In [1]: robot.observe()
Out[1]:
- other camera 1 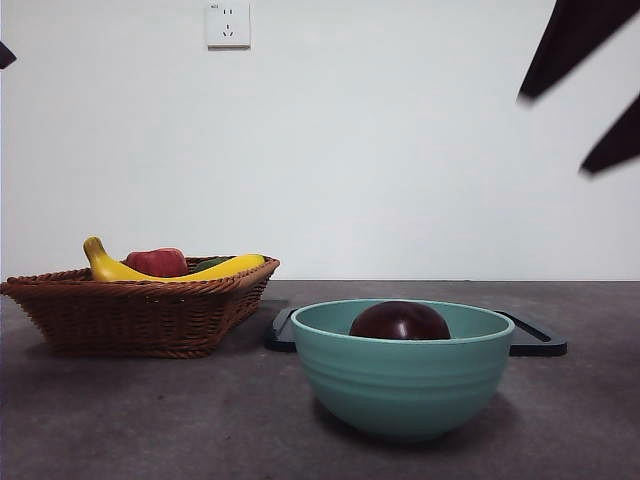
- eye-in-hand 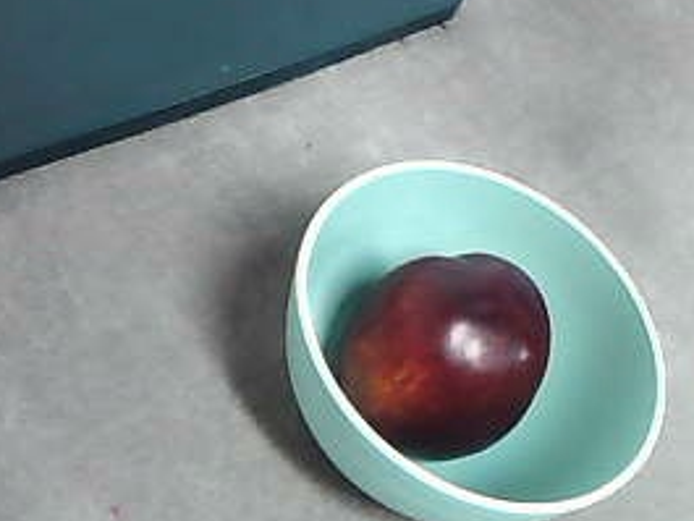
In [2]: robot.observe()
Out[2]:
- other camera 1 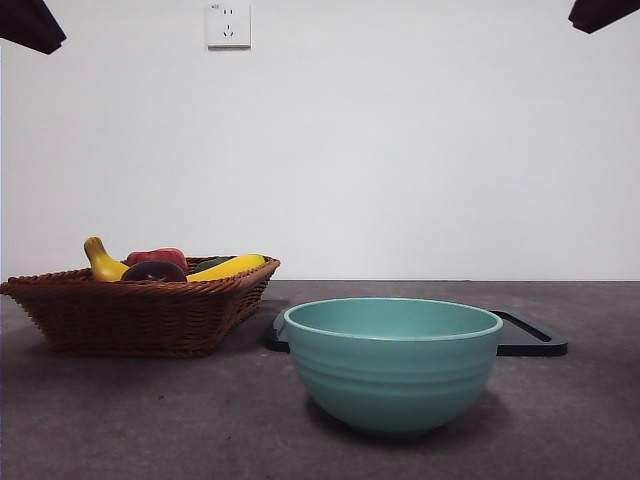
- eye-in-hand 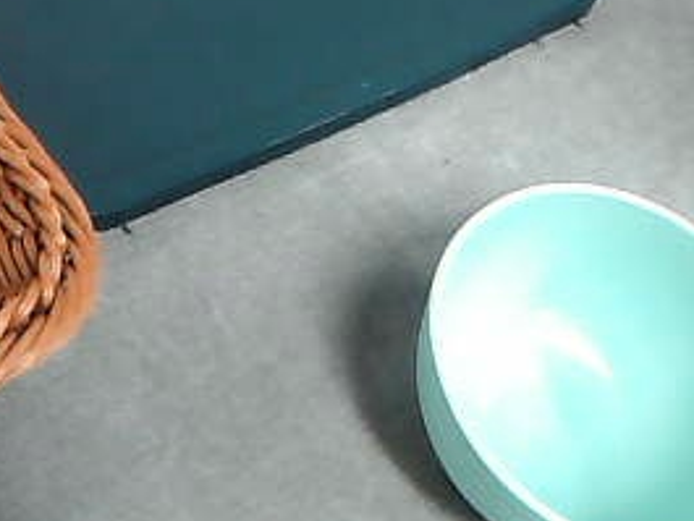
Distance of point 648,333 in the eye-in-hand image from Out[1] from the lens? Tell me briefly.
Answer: Maybe 0.37 metres.
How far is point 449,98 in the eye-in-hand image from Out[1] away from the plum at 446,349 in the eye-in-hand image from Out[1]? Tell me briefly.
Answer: Straight line: 0.17 metres.
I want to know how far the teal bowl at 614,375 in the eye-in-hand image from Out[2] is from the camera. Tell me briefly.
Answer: Estimated at 0.40 metres.
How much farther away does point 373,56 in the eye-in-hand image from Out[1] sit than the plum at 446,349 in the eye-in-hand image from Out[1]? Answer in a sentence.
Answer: Point 373,56 in the eye-in-hand image from Out[1] is farther by 0.14 metres.
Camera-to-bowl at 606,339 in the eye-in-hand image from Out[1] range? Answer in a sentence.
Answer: I'd estimate 0.38 metres.
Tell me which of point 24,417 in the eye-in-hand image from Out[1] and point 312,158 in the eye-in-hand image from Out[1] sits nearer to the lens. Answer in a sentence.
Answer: Point 24,417 in the eye-in-hand image from Out[1] is closest.
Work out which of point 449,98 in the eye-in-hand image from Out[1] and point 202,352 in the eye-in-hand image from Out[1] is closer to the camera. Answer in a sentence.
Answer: Point 202,352 in the eye-in-hand image from Out[1] is nearer.
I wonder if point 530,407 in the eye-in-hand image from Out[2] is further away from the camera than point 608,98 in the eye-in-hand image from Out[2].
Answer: no
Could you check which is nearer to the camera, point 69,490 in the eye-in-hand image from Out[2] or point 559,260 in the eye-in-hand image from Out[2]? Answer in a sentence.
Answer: Point 69,490 in the eye-in-hand image from Out[2] is nearer.
